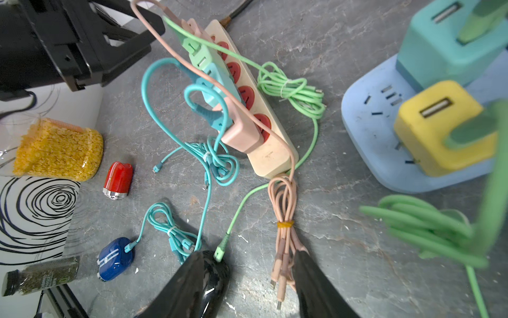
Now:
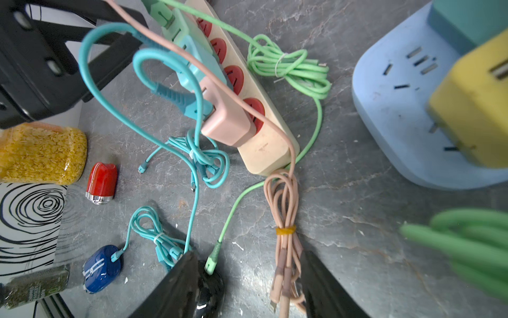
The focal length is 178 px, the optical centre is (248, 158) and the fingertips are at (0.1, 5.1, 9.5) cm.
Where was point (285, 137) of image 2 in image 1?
[287, 147]
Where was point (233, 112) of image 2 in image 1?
[247, 125]
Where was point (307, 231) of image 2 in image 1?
[303, 226]
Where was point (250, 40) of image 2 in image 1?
[260, 68]
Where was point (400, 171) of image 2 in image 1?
[376, 178]
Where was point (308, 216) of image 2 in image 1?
[304, 214]
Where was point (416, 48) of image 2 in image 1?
[388, 85]
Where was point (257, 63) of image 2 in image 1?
[265, 85]
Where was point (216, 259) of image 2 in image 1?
[224, 249]
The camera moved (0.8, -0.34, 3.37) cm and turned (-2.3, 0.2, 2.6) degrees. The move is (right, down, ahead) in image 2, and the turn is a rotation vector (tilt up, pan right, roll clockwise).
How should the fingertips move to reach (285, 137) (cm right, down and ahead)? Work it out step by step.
Match in image 1: (287, 147)
Lens distortion: small
With the camera's turn undone = (287, 147) rotated by (2.3, -0.2, -2.6) degrees = (286, 138)
Disparity in x = 286 − 285 = 1 px, too small to triangulate
Estimated depth ≈ 14.2 cm
Right of the camera ≈ 3.0 cm
Down from the camera ≈ -1.5 cm
From the fingertips = (right, down, depth) − fingertips = (3.0, -1.5, 14.2) − (0.1, 5.1, 9.5) = (2.9, -6.6, 4.7) cm
Is that point where the fingertips would close? no
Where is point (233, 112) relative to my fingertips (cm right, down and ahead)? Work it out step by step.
Match in image 1: (247, 125)
Lens distortion: small
With the camera's turn undone = (247, 125) rotated by (2.3, -0.2, -2.6) degrees = (245, 118)
Disparity in x = 245 − 233 = 12 px
Pixels from centre = 245 − 248 = -3 px
Depth = (focal length × move right − pixels from centre × move ahead) ÷ disparity = (178 × 0.8 − (-3) × 3.37) ÷ 12 = (142.4 − (-10.11)) ÷ 12 = 152.51 ÷ 12 = 12.7 cm
Right of the camera ≈ -1.1 cm
Down from the camera ≈ -3.1 cm
From the fingertips = (right, down, depth) − fingertips = (-1.1, -3.1, 12.7) − (0.1, 5.1, 9.5) = (-1.2, -8.2, 3.2) cm
Is that point where the fingertips would close? no
